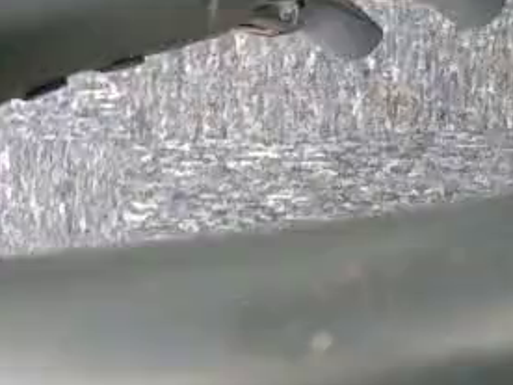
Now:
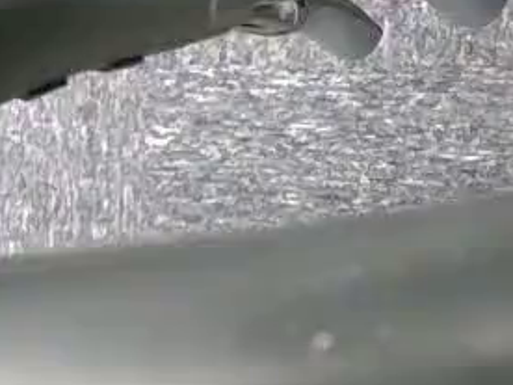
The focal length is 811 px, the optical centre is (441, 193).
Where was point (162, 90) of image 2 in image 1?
[139, 166]
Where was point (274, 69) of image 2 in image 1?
[249, 142]
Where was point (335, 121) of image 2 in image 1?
[311, 191]
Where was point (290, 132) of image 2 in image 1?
[268, 204]
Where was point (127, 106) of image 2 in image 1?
[105, 184]
